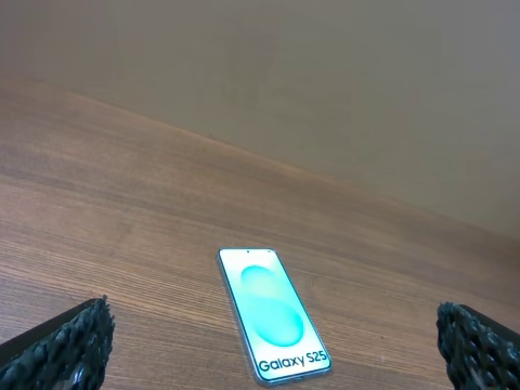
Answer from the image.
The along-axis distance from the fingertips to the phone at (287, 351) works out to 13 cm.
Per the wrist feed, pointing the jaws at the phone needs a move down.
